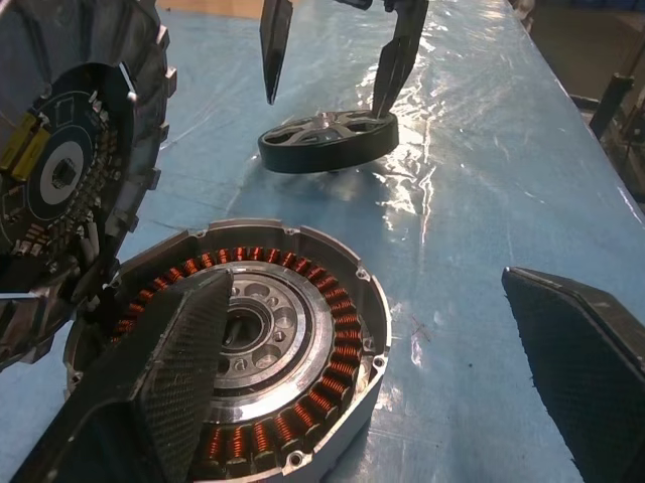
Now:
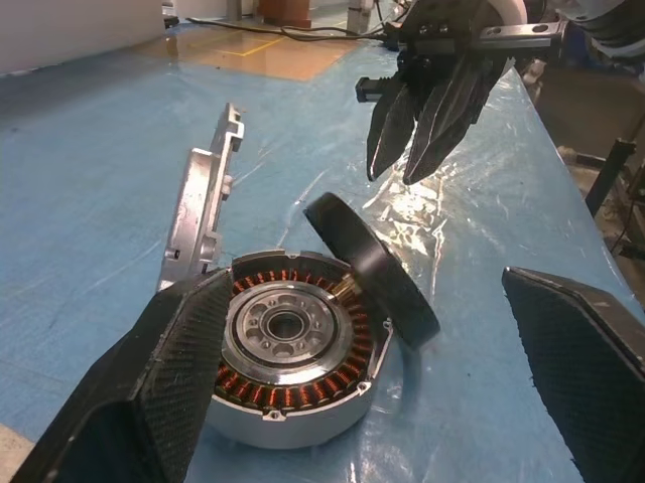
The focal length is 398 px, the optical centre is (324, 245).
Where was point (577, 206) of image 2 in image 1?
[589, 144]
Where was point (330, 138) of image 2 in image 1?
[296, 80]
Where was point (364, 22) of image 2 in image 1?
out of view
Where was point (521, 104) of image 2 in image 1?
[515, 34]
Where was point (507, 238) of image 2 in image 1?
[509, 186]
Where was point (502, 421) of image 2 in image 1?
[518, 430]
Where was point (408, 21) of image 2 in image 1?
out of view
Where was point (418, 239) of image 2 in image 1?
[402, 193]
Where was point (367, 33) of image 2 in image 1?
out of view
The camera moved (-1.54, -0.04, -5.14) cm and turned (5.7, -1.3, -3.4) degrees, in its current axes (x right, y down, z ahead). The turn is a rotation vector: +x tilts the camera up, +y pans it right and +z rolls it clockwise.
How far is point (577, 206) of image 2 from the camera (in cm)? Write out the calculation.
Same point in image 1: (589, 144)
Lens distortion: small
Without the rotation = (589, 144) rotated by (-5.7, 1.3, 3.4) degrees = (602, 200)
Disparity in x = 602 − 577 = 25 px
Pixels from centre = 602 − 324 = 278 px
Depth = (focal length × move right − pixels from centre × move ahead) ÷ disparity = (398 × (-1.54) − 278 × (-5.14)) ÷ 25 = (-612.92 − (-1428.92)) ÷ 25 = 816 ÷ 25 = 32.6 cm
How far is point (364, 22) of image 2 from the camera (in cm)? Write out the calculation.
Same point in image 1: out of view, so can't triangulate
Depth ≈ 92.9 cm
